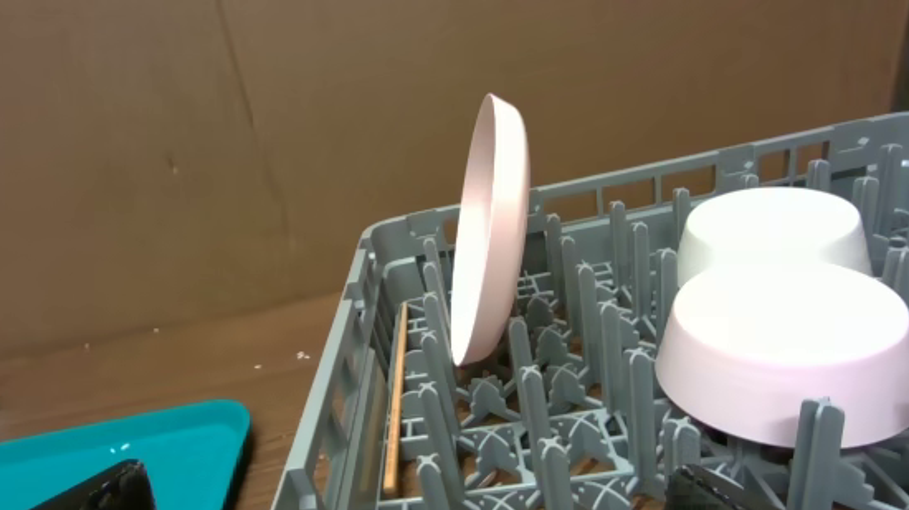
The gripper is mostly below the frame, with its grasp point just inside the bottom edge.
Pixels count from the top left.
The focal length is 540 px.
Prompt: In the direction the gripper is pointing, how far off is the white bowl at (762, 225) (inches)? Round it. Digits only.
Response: 10

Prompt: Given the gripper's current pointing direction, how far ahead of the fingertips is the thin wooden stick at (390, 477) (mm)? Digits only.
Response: 175

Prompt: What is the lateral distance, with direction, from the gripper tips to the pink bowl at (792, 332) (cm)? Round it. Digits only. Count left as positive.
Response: -17

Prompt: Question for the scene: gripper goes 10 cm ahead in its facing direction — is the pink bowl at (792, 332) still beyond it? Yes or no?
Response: yes

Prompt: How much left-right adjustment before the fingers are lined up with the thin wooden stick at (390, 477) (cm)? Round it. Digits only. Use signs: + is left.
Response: +1

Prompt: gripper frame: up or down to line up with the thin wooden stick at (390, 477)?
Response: down

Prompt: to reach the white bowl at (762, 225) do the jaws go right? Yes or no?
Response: yes

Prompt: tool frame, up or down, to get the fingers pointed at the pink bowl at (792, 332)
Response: down

